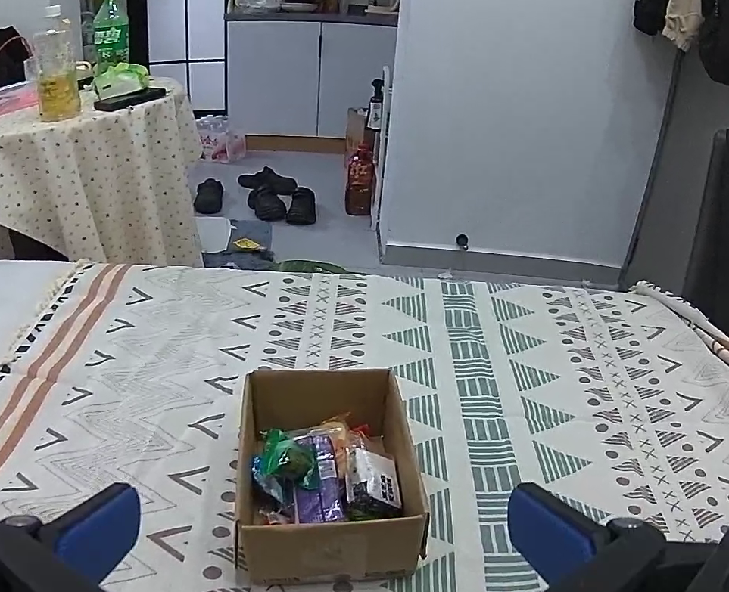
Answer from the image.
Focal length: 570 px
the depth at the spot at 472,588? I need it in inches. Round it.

~18 in

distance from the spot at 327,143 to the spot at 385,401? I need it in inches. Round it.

~98 in

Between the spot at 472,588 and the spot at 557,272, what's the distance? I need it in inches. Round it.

~65 in

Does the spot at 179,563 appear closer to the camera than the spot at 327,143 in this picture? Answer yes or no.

Yes

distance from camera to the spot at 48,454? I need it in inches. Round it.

~21 in

